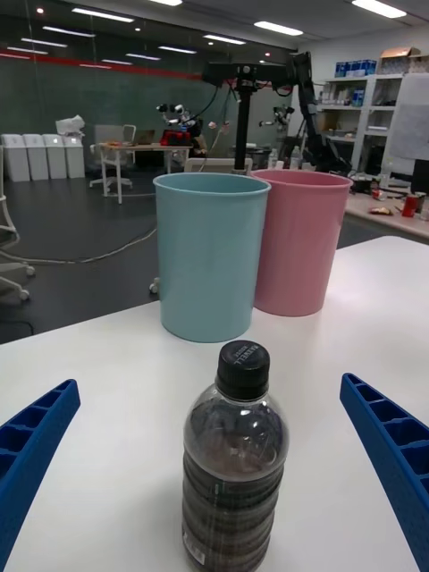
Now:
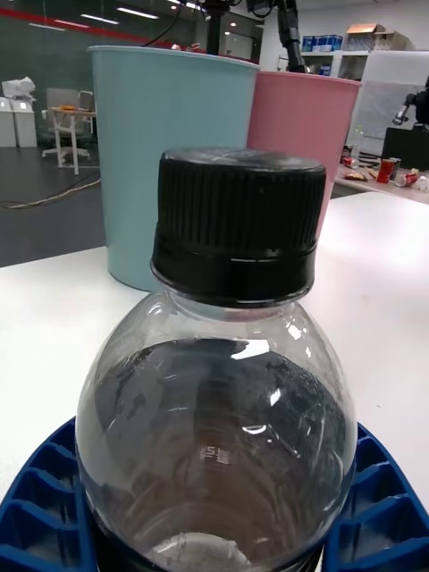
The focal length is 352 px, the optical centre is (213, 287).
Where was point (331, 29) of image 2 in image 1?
[364, 54]
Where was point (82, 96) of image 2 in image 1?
[126, 130]
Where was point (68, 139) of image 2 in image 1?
[113, 170]
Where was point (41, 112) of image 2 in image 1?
[90, 146]
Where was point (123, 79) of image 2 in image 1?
[177, 208]
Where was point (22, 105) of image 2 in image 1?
[73, 140]
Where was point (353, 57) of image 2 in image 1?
[387, 80]
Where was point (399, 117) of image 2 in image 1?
out of view
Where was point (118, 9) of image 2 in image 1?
[160, 47]
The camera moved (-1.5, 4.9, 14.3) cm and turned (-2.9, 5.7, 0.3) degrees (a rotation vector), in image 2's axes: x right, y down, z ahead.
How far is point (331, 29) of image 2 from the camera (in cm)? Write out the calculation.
In image 1: (364, 54)
Lens distortion: small
Without the rotation = (364, 54) rotated by (2.9, -5.7, -0.3) degrees = (327, 36)
Parallax in y = 36 − 29 = 7 px, too small to triangulate
Estimated depth ≈ 657.1 cm
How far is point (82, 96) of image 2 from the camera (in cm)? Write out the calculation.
In image 1: (126, 130)
Lens distortion: small
Without the rotation = (126, 130) rotated by (2.9, -5.7, -0.3) degrees = (84, 103)
Parallax in y = 103 − 96 = 7 px, too small to triangulate
Estimated depth ≈ 509.8 cm
